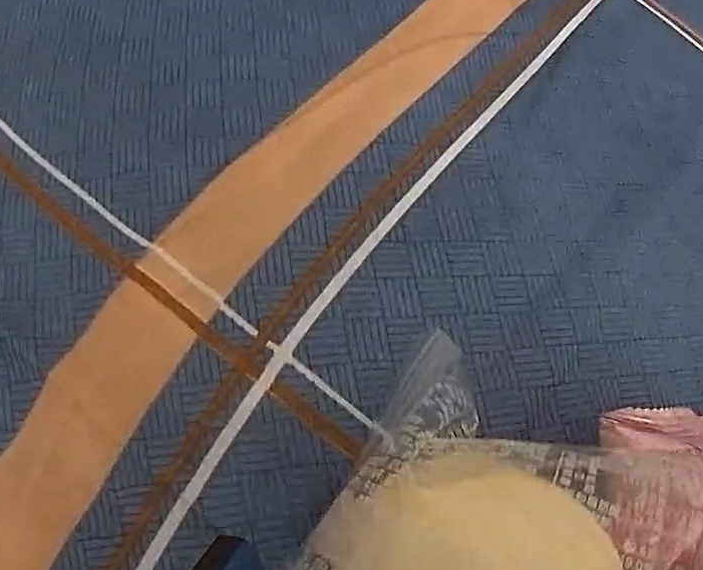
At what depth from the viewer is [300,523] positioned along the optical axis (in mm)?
136

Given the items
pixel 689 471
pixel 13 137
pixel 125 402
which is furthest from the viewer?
pixel 13 137

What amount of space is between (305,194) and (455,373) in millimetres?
64

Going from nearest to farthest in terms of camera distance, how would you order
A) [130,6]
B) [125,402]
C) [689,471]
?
[689,471]
[125,402]
[130,6]

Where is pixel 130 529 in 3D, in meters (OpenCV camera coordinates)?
(-0.054, 0.053, 0.129)

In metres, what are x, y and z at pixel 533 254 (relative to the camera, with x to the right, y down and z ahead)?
(0.053, -0.009, 0.175)

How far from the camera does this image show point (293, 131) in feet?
0.581

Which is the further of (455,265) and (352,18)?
(352,18)

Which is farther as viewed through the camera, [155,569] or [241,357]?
[241,357]

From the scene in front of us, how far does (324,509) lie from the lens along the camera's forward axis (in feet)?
0.453

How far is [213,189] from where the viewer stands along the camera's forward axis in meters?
0.166

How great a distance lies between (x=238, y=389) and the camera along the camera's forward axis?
0.146 m

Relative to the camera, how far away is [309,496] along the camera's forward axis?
13.9 centimetres

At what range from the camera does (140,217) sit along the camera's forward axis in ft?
0.522

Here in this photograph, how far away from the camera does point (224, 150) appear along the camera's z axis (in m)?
0.171

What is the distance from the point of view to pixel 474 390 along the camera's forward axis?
15.5 centimetres

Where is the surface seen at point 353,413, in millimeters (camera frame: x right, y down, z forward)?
(0, 31, 148)

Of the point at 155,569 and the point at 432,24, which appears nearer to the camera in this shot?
the point at 155,569

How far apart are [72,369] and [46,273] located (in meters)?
0.027

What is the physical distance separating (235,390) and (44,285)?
0.059m

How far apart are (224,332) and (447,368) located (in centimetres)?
5.8

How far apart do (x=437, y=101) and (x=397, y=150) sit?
2.5 centimetres

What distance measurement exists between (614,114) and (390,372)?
0.425 feet
